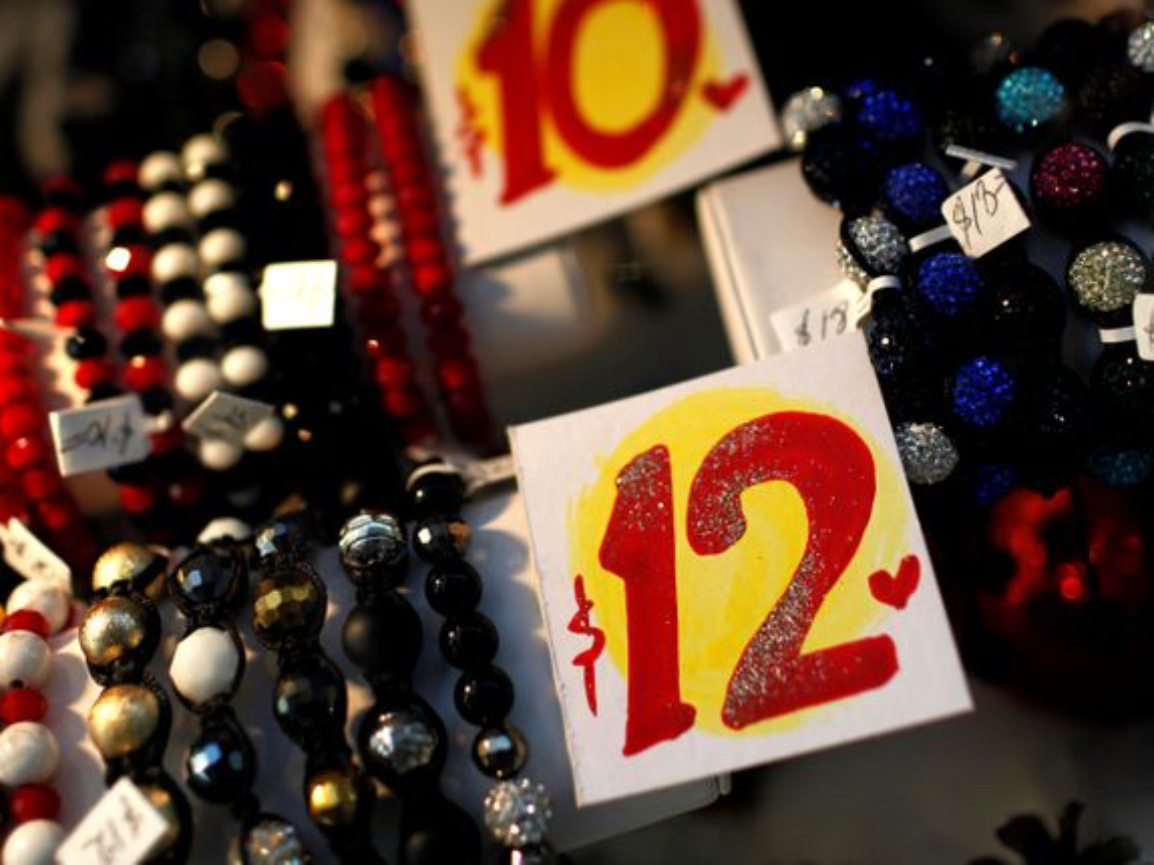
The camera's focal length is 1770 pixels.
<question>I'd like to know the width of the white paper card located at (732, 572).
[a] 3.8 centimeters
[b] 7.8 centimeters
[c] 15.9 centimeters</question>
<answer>[b] 7.8 centimeters</answer>
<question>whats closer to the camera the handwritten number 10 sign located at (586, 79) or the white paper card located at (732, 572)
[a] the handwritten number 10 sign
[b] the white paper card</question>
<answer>[b] the white paper card</answer>
